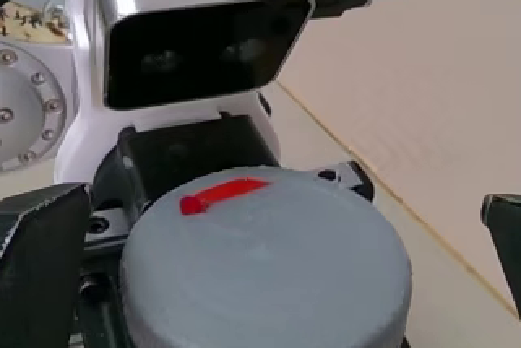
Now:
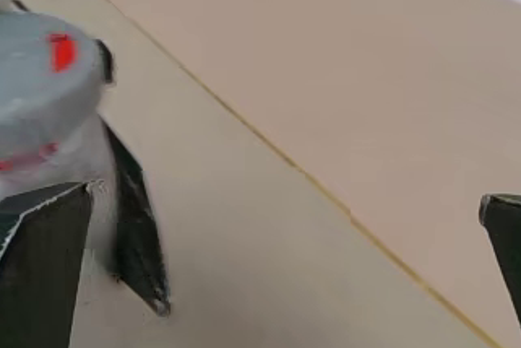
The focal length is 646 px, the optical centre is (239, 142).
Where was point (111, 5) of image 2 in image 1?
hidden
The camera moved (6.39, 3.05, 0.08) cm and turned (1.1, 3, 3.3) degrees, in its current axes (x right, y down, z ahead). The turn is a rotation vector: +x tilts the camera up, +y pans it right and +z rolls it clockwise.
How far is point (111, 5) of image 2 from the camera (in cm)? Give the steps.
In image 1: hidden, so can't triangulate
Depth by eye ~ 67.0 cm
